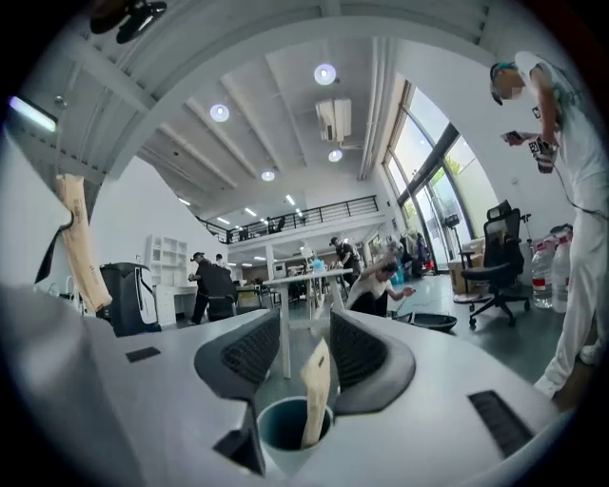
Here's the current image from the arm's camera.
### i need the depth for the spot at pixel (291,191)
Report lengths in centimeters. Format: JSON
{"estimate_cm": 587.2}

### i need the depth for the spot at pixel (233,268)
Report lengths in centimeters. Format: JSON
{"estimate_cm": 655.5}

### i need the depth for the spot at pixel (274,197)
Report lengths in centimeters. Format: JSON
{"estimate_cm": 596.8}

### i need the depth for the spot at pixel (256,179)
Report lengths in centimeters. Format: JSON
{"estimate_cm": 621.9}

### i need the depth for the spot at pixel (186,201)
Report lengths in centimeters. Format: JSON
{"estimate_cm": 553.7}

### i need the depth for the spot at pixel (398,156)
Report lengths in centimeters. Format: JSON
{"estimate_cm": 365.8}

